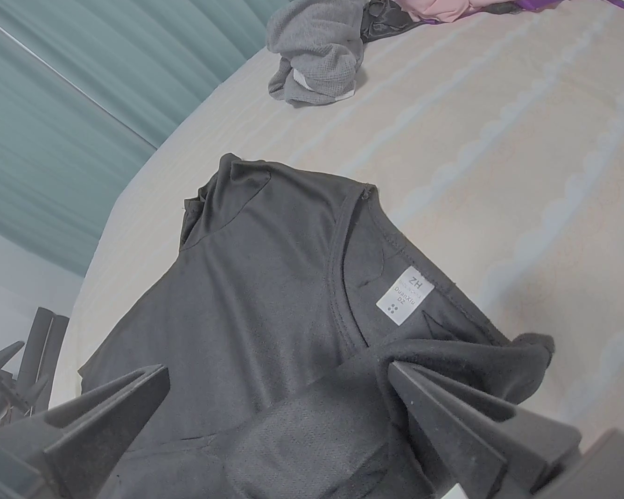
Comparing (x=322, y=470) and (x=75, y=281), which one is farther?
(x=75, y=281)

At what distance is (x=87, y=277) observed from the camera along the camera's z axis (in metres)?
0.689

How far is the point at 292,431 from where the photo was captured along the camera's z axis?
0.404 ft

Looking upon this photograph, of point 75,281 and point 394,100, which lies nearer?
point 394,100

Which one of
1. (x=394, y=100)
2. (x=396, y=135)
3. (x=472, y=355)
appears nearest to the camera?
(x=472, y=355)

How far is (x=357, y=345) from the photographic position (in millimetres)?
139

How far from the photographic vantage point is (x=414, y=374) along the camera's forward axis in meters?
0.085

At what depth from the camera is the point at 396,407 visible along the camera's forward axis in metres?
0.100

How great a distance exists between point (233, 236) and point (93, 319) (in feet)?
1.686

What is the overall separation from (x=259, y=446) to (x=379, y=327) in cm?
10.6

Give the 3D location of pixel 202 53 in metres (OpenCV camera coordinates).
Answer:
(-0.562, -1.094, 1.016)

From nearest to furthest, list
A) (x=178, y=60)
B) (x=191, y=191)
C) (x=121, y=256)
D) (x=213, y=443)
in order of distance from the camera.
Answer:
1. (x=213, y=443)
2. (x=191, y=191)
3. (x=121, y=256)
4. (x=178, y=60)

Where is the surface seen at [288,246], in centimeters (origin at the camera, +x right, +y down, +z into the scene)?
(-2.0, -0.3, 20.8)

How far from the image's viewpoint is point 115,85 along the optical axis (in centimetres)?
92.0

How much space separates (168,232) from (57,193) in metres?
1.783

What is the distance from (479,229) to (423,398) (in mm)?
114

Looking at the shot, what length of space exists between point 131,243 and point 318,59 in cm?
55.5

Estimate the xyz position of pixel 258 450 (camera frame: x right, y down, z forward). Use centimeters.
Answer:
(-2.9, 12.7, 12.3)

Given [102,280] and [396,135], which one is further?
[102,280]

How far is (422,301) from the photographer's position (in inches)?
5.37

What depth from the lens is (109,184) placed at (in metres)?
1.286

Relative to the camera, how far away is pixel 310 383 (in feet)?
0.455

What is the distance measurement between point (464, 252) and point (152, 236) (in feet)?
1.637
